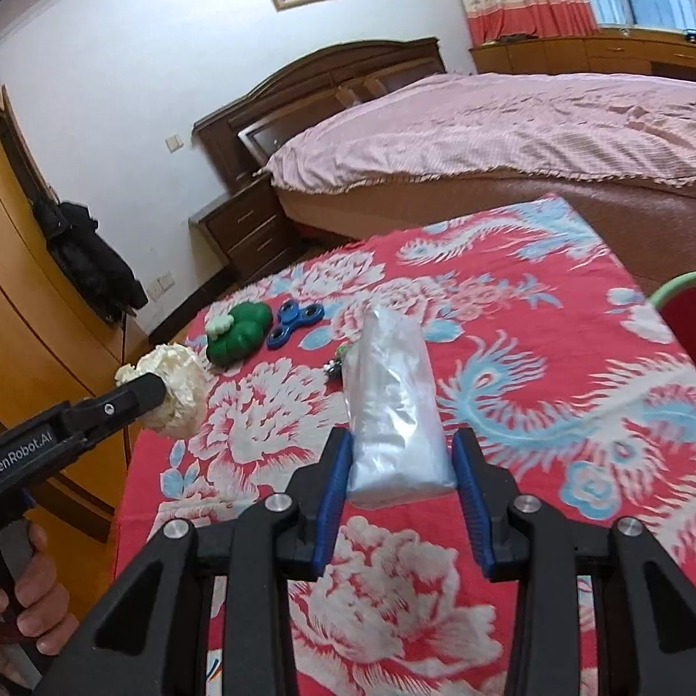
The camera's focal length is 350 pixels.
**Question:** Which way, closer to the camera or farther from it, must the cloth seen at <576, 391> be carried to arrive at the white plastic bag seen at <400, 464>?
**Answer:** Closer.

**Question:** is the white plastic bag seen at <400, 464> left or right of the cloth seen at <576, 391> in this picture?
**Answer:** Left.

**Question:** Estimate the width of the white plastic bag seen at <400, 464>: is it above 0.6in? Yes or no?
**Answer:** Yes.

